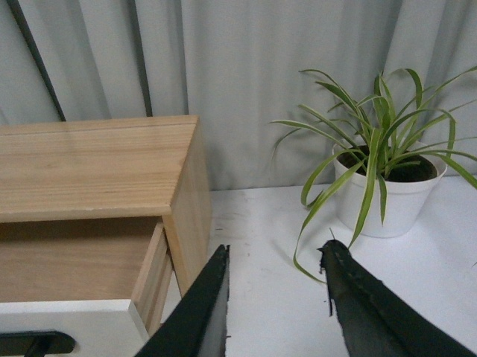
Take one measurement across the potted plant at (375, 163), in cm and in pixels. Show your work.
True size ~ 28.1 cm
Endpoints: (374, 79), (377, 235)
Size in pixels = sqrt((377 - 374)**2 + (235 - 79)**2) = 156 px
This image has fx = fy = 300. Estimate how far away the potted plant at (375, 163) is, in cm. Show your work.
Depth = focal length * true size / size in pixels = 300 * 28.1 / 156 = 54.0 cm
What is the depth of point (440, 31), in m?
0.484
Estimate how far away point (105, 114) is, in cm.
54.7
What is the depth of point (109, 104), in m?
0.522
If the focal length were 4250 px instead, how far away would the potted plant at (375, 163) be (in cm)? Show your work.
Depth = focal length * true size / size in pixels = 4250 * 28.1 / 156 = 765.5 cm
